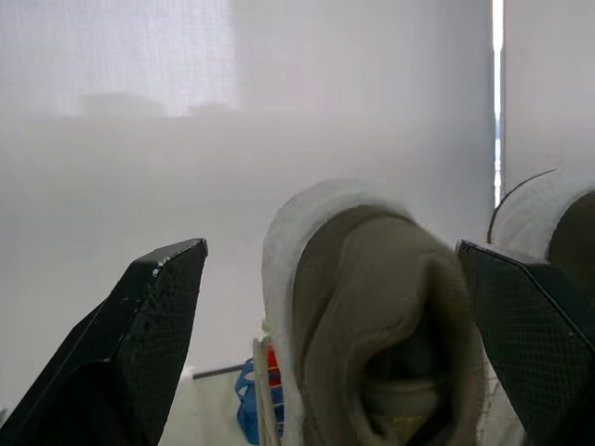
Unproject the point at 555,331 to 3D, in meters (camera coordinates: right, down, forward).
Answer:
(0.045, 0.019, 0.064)

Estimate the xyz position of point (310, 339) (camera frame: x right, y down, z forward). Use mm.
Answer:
(4, 43, 135)

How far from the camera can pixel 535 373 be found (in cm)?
6.9

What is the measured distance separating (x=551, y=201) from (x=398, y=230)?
13.6 cm

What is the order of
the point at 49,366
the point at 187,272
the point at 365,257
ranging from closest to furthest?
the point at 49,366
the point at 187,272
the point at 365,257

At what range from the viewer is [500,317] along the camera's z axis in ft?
0.267

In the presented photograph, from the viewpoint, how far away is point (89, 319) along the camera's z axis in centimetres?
6.3

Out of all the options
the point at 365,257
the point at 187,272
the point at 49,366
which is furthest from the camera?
the point at 365,257

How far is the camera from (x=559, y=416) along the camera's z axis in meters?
0.063

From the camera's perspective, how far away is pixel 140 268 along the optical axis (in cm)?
7.4

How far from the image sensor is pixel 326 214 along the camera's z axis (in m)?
0.160

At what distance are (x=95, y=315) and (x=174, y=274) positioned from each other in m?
0.018

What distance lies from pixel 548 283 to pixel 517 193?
0.188 metres

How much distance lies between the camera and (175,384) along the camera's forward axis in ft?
0.253

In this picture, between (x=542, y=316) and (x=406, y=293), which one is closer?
(x=542, y=316)

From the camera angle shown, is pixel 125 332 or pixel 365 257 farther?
pixel 365 257

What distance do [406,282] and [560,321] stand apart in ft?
0.142

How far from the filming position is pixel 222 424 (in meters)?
0.489

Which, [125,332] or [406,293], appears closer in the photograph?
[125,332]

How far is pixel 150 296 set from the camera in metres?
0.067

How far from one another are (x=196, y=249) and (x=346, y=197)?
86mm

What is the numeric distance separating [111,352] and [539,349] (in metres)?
0.076

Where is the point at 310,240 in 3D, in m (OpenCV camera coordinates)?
(0.005, 0.008, 0.160)
